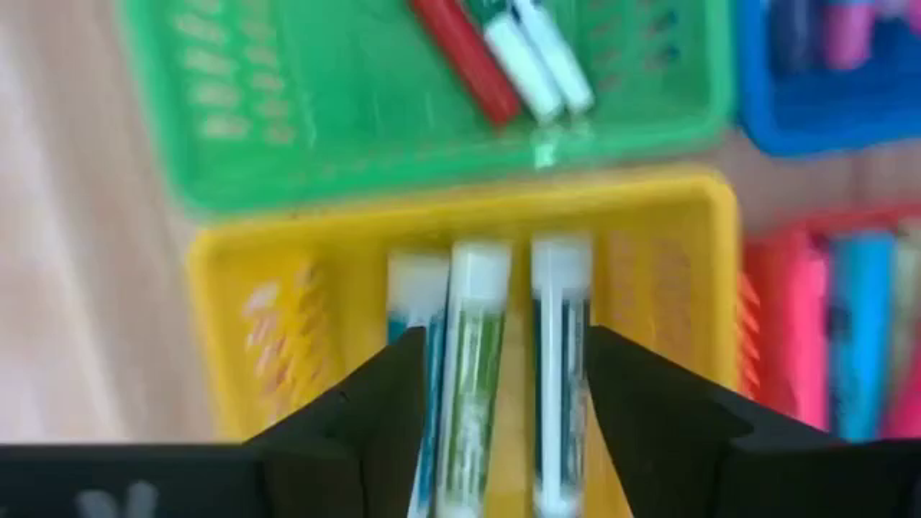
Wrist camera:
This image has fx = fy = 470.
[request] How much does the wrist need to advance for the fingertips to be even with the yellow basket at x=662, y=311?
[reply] About 0.015 m.
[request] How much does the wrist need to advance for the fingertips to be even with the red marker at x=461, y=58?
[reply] About 0.049 m.
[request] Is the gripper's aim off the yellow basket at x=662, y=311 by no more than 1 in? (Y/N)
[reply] N.
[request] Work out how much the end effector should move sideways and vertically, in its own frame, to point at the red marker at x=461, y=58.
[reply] Left: 0.011 m / up: 0.063 m.
